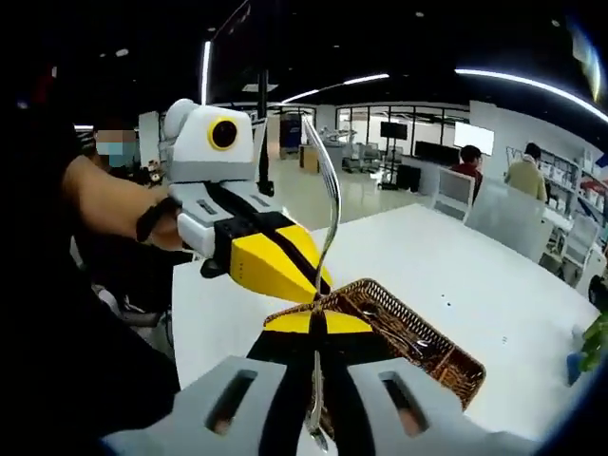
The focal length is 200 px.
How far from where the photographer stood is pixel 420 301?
414mm

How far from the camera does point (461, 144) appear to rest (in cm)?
215.5

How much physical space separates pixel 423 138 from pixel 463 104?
170.9cm

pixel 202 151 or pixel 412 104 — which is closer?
pixel 202 151

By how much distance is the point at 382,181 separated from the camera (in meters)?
4.645

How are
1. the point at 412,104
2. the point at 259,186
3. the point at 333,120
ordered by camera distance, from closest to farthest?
the point at 259,186
the point at 412,104
the point at 333,120

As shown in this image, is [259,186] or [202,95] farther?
[202,95]

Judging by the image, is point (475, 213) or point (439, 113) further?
point (439, 113)

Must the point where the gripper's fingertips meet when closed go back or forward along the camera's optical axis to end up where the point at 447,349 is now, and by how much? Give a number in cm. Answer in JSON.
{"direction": "forward", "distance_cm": 11.8}

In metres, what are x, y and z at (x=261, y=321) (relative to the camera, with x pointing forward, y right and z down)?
(0.365, -0.112, 0.207)

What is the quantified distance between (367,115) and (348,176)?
2196 mm

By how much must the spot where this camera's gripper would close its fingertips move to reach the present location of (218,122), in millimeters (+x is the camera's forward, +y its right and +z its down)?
(2, -87, -133)

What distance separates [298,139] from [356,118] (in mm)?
2041

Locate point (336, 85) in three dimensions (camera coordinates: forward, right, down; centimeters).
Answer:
(438.4, 54.2, -355.1)

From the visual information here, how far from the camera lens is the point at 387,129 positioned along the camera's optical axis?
386.3 cm

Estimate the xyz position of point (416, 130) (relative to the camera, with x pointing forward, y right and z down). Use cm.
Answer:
(491.9, 294.2, -265.5)

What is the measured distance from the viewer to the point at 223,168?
0.500 ft

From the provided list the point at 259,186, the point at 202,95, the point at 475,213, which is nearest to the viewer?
the point at 259,186

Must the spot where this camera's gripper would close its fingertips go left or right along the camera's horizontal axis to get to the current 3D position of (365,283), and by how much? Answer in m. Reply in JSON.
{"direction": "right", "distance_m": 0.099}

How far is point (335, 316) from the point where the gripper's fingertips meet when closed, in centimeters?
3.4

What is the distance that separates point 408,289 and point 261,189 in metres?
0.613

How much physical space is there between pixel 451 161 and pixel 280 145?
5.165m

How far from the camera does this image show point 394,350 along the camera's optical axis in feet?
0.885

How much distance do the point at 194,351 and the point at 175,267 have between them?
1.022ft

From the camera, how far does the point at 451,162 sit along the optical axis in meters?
3.863

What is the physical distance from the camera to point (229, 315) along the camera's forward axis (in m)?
0.367

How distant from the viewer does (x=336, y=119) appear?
597.2 centimetres
